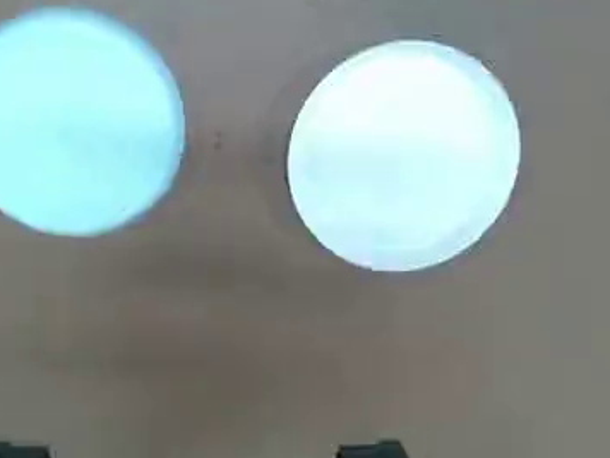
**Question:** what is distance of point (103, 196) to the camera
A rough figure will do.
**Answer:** 51 centimeters

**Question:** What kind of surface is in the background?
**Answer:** A plain grey-brown surface

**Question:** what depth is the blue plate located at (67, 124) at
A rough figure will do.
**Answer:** 49 centimeters

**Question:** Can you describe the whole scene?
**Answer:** Two bright round objects that look like plates sit apart on a plain grey-brown surface. The left one is light blue and cut off by the edge of the photo, while the right one is nearly white and fully in view. Two dark tips, probably the gripper's fingers, show along the bottom edge.

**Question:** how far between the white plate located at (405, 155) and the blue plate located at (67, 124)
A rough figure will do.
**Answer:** 27 centimeters

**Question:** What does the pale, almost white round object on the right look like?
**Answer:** A round plate or disc

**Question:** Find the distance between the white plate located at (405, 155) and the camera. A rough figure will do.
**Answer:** 55 centimeters

